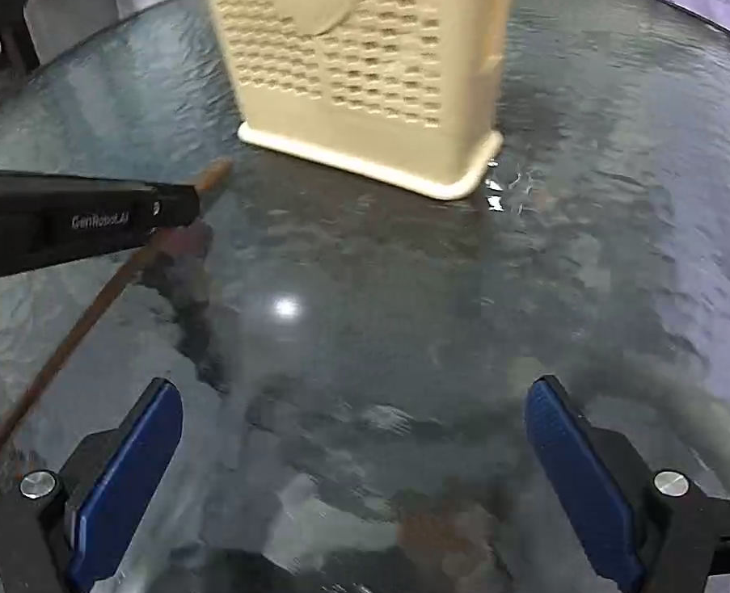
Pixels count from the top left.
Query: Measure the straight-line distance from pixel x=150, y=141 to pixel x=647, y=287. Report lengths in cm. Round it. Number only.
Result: 28
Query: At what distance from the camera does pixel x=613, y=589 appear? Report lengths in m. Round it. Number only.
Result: 0.11
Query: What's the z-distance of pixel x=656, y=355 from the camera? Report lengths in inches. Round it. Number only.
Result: 6
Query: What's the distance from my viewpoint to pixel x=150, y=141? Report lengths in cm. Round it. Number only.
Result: 27
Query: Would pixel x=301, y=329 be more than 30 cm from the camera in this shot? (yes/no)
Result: no
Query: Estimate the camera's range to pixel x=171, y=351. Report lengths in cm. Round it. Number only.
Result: 18
